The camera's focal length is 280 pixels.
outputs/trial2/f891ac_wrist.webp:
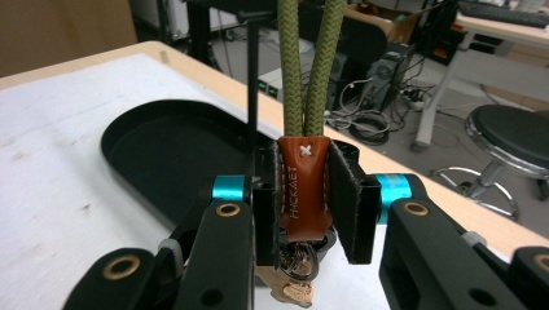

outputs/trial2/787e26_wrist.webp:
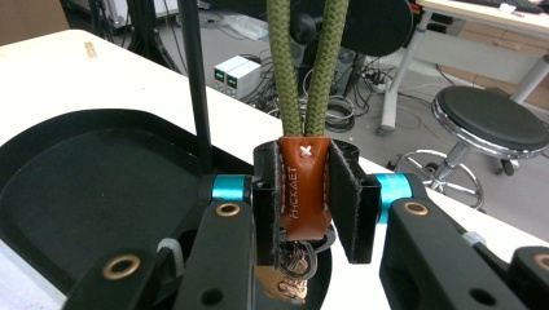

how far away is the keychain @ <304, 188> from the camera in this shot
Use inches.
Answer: 3.4 in
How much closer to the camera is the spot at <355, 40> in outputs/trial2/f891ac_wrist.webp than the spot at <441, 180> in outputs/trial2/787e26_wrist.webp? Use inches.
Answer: 34.0 in
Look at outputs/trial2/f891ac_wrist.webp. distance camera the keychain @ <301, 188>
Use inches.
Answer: 3.4 in
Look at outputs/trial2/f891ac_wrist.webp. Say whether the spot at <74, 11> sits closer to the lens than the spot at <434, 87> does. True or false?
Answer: true
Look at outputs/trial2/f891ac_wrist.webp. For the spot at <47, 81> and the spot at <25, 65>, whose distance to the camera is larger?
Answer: the spot at <25, 65>
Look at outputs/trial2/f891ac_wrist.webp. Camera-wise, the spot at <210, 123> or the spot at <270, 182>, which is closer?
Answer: the spot at <270, 182>
